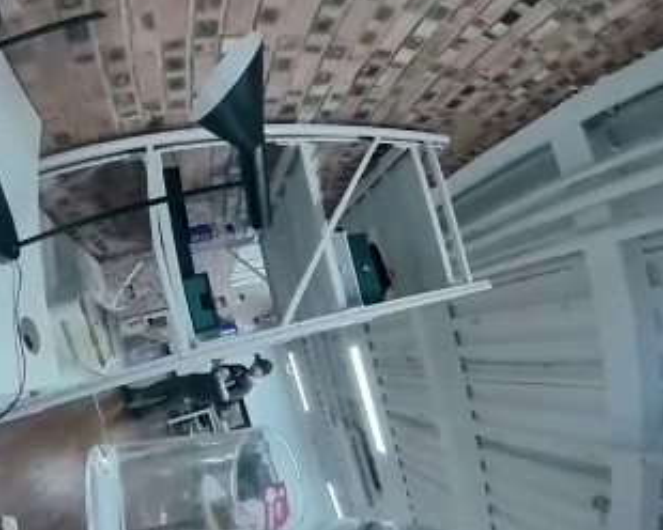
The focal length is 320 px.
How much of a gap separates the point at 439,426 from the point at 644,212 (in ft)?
7.717

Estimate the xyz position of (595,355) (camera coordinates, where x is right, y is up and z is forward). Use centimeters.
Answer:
(166.3, -48.6, 159.8)

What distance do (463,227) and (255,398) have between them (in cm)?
428.9

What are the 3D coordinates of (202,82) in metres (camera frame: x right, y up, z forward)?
(-0.331, 0.480, 0.808)

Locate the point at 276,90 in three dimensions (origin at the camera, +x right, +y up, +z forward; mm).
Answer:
(-158, 501, 923)

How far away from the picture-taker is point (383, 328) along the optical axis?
3906 mm

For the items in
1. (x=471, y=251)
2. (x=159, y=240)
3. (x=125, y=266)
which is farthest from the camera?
(x=471, y=251)

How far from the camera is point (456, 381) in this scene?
9.064 feet

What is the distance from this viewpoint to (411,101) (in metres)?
1.096

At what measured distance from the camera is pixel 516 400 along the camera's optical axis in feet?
7.241

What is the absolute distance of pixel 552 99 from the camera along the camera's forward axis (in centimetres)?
113.0

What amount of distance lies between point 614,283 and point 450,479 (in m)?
2.462

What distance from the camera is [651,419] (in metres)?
1.064

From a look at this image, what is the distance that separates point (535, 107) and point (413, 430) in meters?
3.531

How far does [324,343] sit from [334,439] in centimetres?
166.4

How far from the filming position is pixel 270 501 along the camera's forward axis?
0.146 metres

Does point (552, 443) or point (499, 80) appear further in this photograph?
point (552, 443)

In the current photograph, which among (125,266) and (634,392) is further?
(125,266)

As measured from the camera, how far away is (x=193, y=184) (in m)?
1.286

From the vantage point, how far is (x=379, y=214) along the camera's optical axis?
1.562m

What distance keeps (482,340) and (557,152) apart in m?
1.663

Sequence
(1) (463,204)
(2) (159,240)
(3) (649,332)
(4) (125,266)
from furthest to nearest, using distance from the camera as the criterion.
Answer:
(1) (463,204) > (4) (125,266) > (3) (649,332) > (2) (159,240)

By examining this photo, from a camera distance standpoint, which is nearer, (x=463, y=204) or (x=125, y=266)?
(x=125, y=266)
